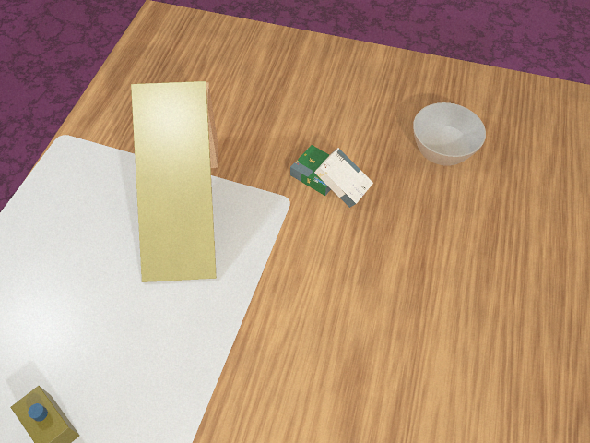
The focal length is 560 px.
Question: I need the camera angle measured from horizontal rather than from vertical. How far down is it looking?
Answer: 57 deg

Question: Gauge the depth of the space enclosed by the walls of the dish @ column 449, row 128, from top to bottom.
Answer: 1.3 inches

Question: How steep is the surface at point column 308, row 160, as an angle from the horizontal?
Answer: 0 deg

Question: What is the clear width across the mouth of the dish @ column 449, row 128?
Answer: 4.0 inches

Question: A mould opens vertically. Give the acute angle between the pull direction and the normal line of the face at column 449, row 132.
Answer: 0 deg

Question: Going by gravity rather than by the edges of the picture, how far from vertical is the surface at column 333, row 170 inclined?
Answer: 63 deg

